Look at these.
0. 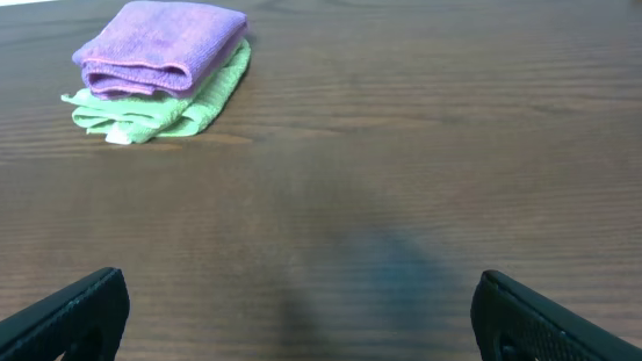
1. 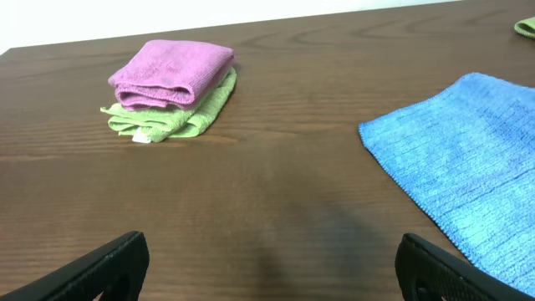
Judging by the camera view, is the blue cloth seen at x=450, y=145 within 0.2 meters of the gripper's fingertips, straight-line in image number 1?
No.
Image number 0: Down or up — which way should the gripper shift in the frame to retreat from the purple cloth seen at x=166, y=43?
down
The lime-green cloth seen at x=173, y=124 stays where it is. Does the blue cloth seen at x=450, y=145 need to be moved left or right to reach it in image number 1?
left
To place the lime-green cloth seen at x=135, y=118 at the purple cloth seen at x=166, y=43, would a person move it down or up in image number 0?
up
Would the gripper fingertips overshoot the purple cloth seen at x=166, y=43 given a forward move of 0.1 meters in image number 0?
No.
